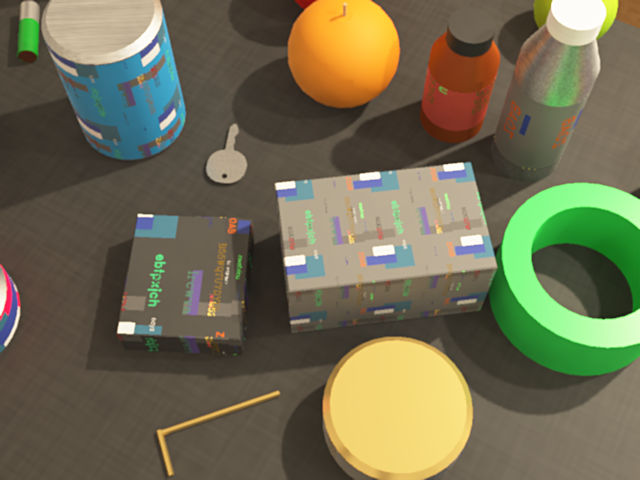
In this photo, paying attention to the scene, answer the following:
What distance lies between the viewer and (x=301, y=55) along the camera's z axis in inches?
22.59

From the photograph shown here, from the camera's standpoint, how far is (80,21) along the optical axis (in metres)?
0.515

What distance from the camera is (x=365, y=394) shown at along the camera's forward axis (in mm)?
481

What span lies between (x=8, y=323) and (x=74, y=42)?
0.577ft

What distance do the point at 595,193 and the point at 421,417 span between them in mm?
181

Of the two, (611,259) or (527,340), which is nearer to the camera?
(527,340)

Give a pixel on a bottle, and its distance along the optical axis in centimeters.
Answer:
[548,90], 50.5 centimeters

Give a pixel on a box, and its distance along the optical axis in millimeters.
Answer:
(187,285), 522 millimeters

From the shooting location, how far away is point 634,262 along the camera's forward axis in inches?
21.16

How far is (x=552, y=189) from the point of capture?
0.530m

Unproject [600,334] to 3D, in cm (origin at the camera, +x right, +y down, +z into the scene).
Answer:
(16.0, 5.4, 48.4)

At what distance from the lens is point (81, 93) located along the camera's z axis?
0.534 metres

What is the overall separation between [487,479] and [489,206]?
0.608 ft

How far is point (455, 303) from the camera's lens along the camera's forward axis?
0.527 m

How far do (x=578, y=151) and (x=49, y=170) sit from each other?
374 mm

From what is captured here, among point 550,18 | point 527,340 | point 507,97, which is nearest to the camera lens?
point 550,18

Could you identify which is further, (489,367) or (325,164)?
(325,164)

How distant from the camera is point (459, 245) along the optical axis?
49.5 cm

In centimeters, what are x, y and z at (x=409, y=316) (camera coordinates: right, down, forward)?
(5.7, 4.8, 53.6)
